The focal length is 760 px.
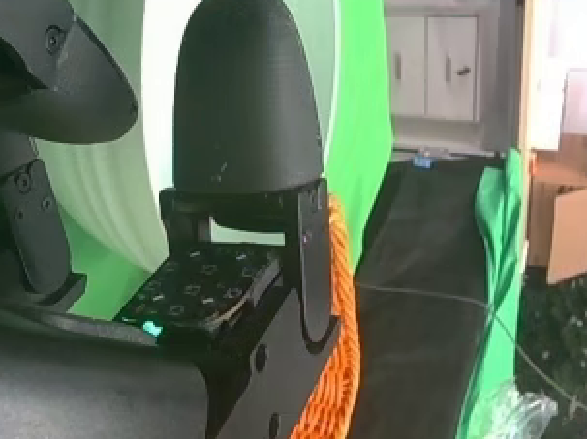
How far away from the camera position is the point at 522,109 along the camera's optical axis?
2251 millimetres

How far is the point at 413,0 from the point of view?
7.766ft

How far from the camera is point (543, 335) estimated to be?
514.1 centimetres

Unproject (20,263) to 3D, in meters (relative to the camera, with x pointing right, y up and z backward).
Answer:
(-0.062, -0.010, -0.166)

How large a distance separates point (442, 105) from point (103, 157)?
231.9 centimetres

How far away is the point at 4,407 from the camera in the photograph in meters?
0.078

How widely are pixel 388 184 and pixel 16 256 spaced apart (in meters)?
1.302

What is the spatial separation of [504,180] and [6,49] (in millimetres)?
1375

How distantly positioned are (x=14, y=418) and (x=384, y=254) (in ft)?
4.146

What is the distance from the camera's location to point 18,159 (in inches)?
6.43

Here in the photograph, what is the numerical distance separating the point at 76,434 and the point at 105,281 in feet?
0.979

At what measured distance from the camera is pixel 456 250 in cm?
132.0

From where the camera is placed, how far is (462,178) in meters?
1.435

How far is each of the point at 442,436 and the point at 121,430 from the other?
104.9cm

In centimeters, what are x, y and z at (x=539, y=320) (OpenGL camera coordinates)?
(158.2, -65.2, -509.6)

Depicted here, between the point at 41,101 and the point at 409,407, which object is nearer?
the point at 41,101

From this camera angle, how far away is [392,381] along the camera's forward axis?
45.23 inches

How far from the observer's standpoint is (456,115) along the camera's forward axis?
248.7cm

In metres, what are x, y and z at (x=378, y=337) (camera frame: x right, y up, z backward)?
(0.130, -0.185, -1.207)
